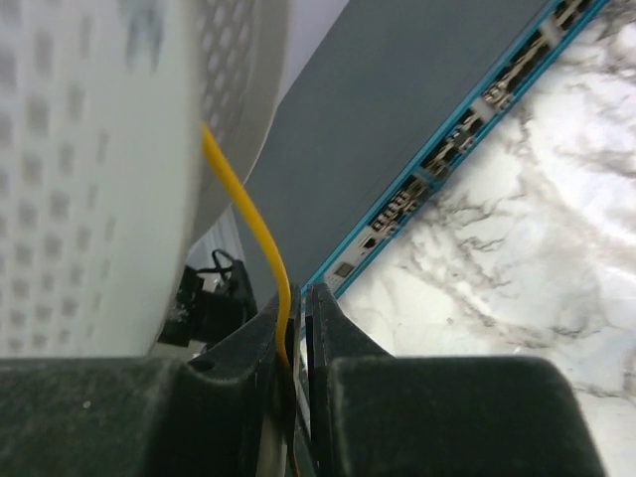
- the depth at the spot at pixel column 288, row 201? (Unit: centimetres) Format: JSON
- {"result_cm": 43.6}
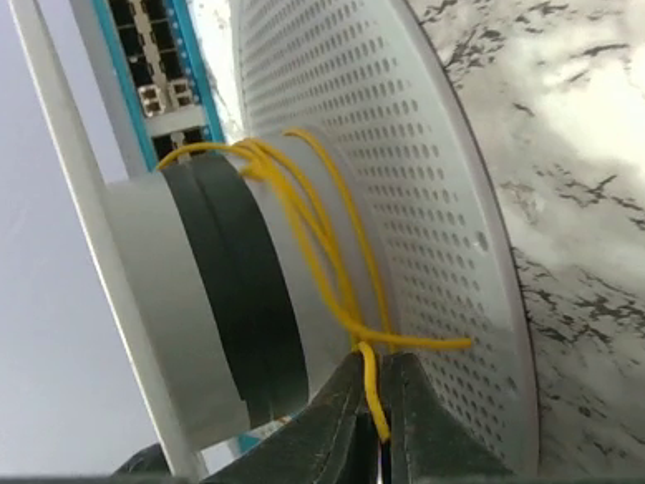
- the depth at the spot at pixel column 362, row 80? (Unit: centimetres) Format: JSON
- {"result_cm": 14.8}
